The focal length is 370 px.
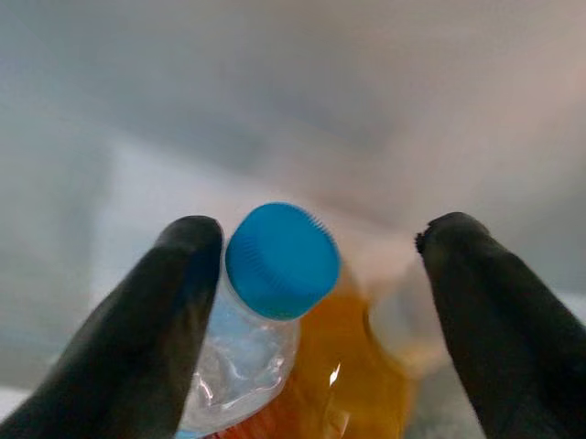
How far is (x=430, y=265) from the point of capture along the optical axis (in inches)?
3.78

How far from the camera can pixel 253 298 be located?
0.092 m

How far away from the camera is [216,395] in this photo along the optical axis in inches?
4.48

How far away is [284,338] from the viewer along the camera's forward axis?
0.366ft

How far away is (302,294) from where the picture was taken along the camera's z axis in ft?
0.302

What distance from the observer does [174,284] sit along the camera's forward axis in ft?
0.223

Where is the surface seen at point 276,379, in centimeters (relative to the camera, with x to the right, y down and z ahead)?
(-0.5, 5.1, 11.6)

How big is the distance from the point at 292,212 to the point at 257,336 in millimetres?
38

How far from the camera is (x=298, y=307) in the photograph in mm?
94

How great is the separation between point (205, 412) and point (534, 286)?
9.8cm

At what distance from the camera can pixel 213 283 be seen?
0.297 ft

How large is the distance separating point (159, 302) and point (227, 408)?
7.0 centimetres

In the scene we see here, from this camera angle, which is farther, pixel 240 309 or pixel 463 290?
pixel 240 309

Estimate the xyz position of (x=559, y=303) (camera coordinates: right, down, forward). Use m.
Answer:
(0.046, 0.015, 0.064)

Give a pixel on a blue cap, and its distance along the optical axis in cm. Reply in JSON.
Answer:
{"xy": [281, 260], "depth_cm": 9.2}
